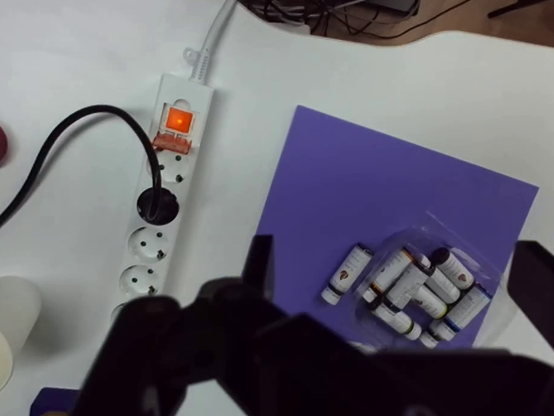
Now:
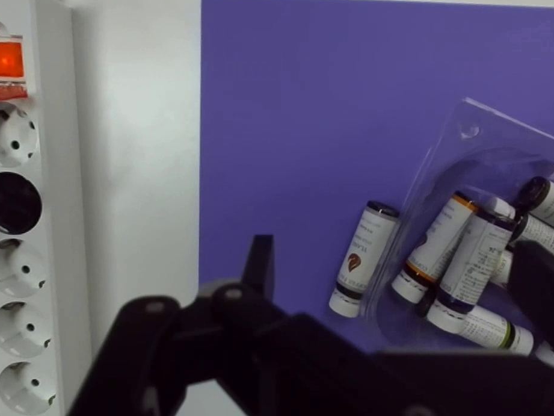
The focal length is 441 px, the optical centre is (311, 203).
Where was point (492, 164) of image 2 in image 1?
[424, 235]
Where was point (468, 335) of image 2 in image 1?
[392, 323]
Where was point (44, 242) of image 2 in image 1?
[173, 233]
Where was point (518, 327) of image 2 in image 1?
[415, 323]
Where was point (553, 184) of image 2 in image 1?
[451, 253]
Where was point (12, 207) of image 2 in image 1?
[165, 211]
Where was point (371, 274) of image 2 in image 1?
[352, 283]
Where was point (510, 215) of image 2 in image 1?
[428, 266]
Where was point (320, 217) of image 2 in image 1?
[327, 245]
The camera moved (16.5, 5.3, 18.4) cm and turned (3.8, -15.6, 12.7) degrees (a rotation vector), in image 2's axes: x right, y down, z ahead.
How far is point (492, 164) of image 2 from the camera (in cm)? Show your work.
Same point in image 1: (424, 235)
Lens distortion: small
Corrected for the turn = (424, 235) rotated by (-3.8, 15.6, -12.7) degrees = (574, 227)
Shift in x = 574 − 492 = 82 px
Pixels from centre = 574 − 311 = 263 px
Depth = (focal length × move right − pixels from centre × move ahead) ÷ shift = (441 × 16.5 − 263 × 18.4) ÷ 82 = (7276.5 − 4839.2) ÷ 82 = 2437.3 ÷ 82 = 29.7 cm
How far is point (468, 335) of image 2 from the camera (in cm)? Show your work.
Same point in image 1: (392, 323)
Lens distortion: small
Corrected for the turn = (392, 323) rotated by (-3.8, 15.6, -12.7) degrees = (561, 331)
Shift in x = 561 − 468 = 93 px
Pixels from centre = 561 − 311 = 250 px
Depth = (focal length × move right − pixels from centre × move ahead) ÷ shift = (441 × 16.5 − 250 × 18.4) ÷ 93 = (7276.5 − 4600) ÷ 93 = 2676.5 ÷ 93 = 28.8 cm
